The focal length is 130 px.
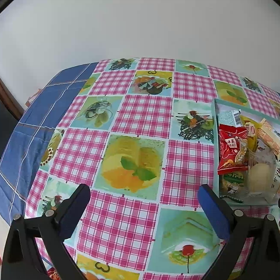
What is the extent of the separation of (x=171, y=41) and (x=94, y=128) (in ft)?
1.297

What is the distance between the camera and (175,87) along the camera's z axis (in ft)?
1.105

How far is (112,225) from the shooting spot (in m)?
0.182

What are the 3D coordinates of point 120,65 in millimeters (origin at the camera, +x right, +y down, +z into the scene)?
(-70, -271, 422)

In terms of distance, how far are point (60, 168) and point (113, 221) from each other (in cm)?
16.2

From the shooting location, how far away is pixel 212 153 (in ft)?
0.756

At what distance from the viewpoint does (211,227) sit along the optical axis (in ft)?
0.520

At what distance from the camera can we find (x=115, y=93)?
35.2 cm

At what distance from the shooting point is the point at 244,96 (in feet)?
0.983

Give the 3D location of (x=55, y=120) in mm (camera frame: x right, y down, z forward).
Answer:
(-252, -62, 335)

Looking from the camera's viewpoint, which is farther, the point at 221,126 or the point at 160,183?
the point at 160,183

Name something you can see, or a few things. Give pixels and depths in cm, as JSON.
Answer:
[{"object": "snack box", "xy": [215, 120], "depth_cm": 23.3}]

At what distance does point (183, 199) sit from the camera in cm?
19.3

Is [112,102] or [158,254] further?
[112,102]

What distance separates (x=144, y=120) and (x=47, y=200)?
278mm

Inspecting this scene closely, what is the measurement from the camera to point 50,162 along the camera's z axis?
26.0cm

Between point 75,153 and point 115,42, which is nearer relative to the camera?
point 75,153

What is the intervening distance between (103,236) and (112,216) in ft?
0.133
